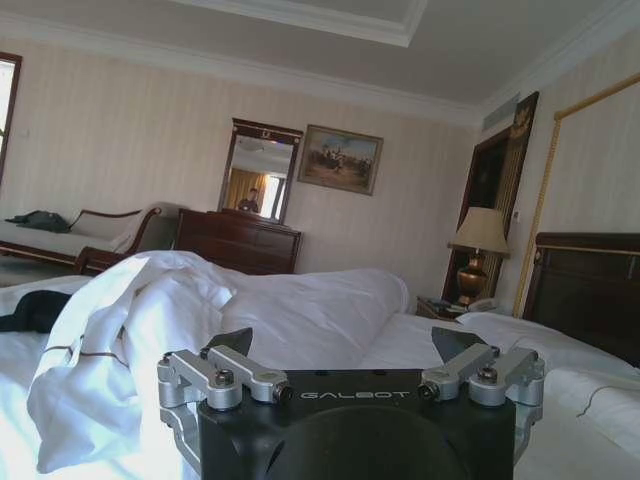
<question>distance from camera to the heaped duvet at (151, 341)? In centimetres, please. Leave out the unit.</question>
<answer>57.3</answer>
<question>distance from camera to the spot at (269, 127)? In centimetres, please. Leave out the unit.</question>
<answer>398.9</answer>
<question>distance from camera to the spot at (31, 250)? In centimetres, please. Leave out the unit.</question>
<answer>346.5</answer>
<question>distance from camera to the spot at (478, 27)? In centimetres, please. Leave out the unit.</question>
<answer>265.3</answer>
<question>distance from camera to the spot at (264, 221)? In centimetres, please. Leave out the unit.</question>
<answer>406.3</answer>
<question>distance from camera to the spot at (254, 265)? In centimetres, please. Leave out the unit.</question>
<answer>365.8</answer>
